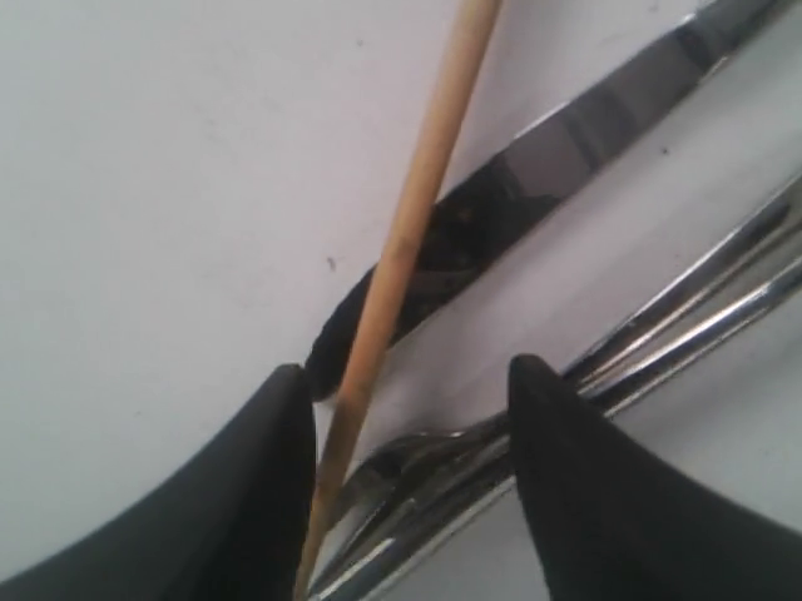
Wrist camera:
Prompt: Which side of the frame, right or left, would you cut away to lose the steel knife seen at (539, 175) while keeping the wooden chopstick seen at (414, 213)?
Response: right

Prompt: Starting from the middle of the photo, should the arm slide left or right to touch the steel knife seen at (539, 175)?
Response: right

